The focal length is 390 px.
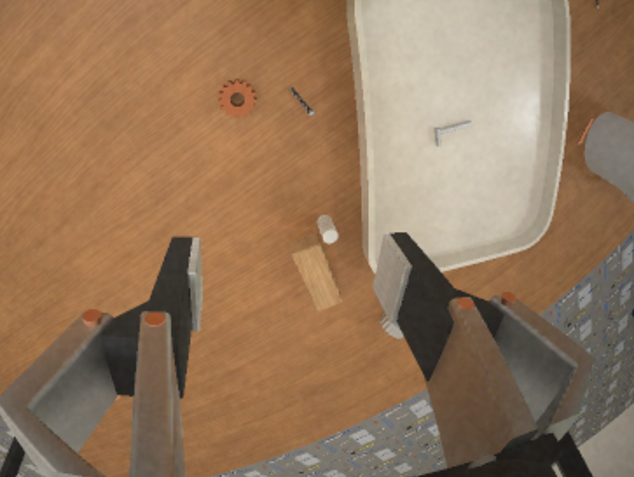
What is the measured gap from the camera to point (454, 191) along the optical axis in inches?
16.10

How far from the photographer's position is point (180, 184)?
1.144ft

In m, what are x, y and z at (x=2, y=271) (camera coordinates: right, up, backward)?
(-0.364, -0.052, -0.359)

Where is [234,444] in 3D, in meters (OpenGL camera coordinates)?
(-0.120, -0.353, -0.601)

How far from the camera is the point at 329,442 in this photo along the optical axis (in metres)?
1.88

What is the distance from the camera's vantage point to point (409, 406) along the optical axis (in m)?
1.82

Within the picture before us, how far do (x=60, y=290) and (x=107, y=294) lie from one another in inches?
2.38

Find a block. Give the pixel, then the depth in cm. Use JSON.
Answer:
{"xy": [315, 271], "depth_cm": 39.6}

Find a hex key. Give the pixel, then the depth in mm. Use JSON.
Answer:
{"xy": [447, 130], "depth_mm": 364}

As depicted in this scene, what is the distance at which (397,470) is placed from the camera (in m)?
2.27

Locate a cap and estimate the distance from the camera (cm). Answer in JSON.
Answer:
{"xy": [327, 229], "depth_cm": 37.2}

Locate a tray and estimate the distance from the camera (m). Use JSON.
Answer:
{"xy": [449, 77], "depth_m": 0.343}

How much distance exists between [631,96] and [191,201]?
1.911 feet

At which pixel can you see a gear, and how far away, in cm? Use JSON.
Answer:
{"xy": [236, 107], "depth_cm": 31.0}

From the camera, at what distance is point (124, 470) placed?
630 mm

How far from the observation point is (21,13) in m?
0.23

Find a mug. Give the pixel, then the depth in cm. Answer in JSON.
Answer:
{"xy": [627, 154], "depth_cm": 35.7}

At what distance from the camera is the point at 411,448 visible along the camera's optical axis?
210.4 cm
